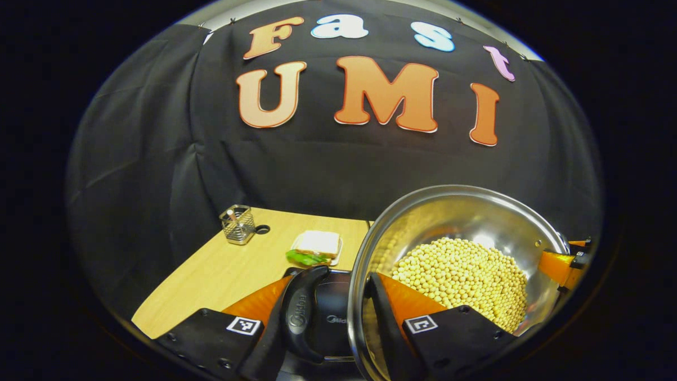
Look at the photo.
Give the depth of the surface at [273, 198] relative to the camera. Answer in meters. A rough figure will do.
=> Depth: 0.81m.
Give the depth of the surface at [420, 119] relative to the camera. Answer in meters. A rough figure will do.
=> Depth: 0.54m.
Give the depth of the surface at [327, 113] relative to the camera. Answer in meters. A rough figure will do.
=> Depth: 0.59m.
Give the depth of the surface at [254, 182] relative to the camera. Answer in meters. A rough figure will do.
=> Depth: 0.79m.
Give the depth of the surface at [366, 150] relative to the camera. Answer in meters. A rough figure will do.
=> Depth: 0.63m.
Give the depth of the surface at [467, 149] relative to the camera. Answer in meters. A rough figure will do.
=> Depth: 0.53m.
